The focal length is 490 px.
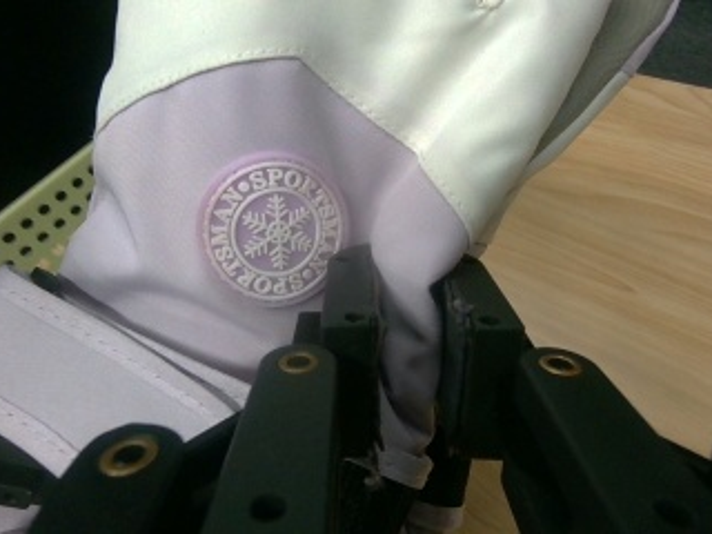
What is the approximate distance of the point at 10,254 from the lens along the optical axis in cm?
35.6

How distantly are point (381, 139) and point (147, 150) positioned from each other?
0.042 m

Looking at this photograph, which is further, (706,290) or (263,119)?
(706,290)

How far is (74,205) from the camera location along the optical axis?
1.266 feet

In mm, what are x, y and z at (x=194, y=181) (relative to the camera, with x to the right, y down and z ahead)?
(-29, -15, 86)

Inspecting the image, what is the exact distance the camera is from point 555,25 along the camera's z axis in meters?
0.080

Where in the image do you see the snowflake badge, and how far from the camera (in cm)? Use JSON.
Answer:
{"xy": [274, 232], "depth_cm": 8.8}

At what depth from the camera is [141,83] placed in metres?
0.084

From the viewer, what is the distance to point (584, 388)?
6.5cm

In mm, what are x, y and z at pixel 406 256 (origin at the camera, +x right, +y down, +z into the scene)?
(9, -2, 90)

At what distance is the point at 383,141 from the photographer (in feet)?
0.285

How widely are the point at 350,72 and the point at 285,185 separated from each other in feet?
0.075

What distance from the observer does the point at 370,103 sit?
3.35 inches

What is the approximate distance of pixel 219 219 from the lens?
0.087 m

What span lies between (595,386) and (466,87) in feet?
0.170

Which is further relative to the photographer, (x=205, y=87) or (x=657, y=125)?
(x=657, y=125)

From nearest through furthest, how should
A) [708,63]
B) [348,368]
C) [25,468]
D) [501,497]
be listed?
[348,368]
[25,468]
[501,497]
[708,63]

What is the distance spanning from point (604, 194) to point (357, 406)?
308 millimetres
